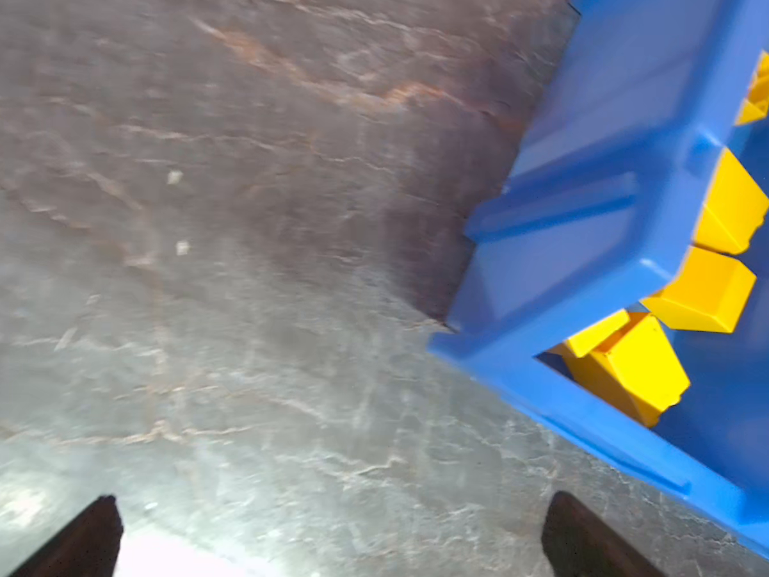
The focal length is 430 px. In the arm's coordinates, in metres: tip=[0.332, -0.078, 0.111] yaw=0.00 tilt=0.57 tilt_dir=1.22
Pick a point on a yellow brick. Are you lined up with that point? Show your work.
Yellow brick: pixel (629, 373)
Spot straight below the gripper: (277, 410)
Offset right in the image ≈ 0.154 m
Offset up in the image ≈ 0.016 m
Image right, in the arm's axes = (cos(yaw), sin(yaw)) = (cos(0.00), sin(0.00)) = (1.000, 0.000)
Image up, in the arm's axes = (-sin(yaw), cos(yaw)) = (0.000, 1.000)
Move = offset right · image right + offset up · image up = 0.154 · (1.000, 0.000) + 0.016 · (0.000, 1.000) = (0.154, 0.016) m
New position = tip + move = (0.332, -0.078) + (0.154, 0.016) = (0.486, -0.062) m
Distance to move = √(0.154² + 0.016²) = 0.155 m
Lined up (within 0.02 m)? 0.155 ≥ 0.02, so no
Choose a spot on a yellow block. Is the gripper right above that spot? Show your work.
Yellow block: pixel (702, 303)
Spot straight below the gripper: (277, 410)
Offset right in the image ≈ 0.201 m
Offset up in the image ≈ 0.045 m
Image right, in the arm's axes = (cos(yaw), sin(yaw)) = (cos(0.00), sin(0.00)) = (1.000, 0.000)
Image up, in the arm's axes = (-sin(yaw), cos(yaw)) = (0.000, 1.000)
Move = offset right · image right + offset up · image up = 0.201 · (1.000, 0.000) + 0.045 · (0.000, 1.000) = (0.201, 0.045) m
New position = tip + move = (0.332, -0.078) + (0.201, 0.045) = (0.533, -0.033) m
Distance to move = √(0.201² + 0.045²) = 0.206 m
Lined up (within 0.02 m)? 0.206 ≥ 0.02, so no
